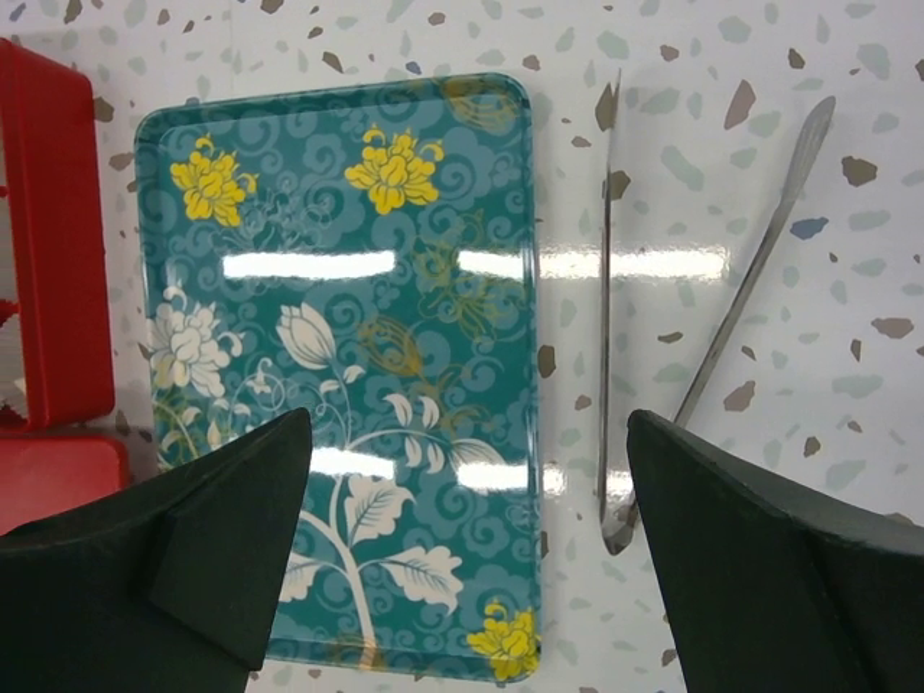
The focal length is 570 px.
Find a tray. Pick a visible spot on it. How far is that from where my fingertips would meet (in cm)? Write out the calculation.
Where the fingertips would meet: at (468, 423), depth: about 14.9 cm
Tray: at (338, 237), depth: about 36.8 cm
Forward = object depth - fingertip depth = 36.8 - 14.9 = 21.9 cm
Right of the fingertips: about -8.6 cm
Down from the fingertips: about -9.4 cm
Straight-line distance = sqrt(forward^2 + right^2 + down^2) = sqrt(21.9^2 + (-8.6)^2 + (-9.4)^2) = 25.3 cm
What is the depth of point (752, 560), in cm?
8.3
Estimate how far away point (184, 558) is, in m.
0.084
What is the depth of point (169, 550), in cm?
8.0
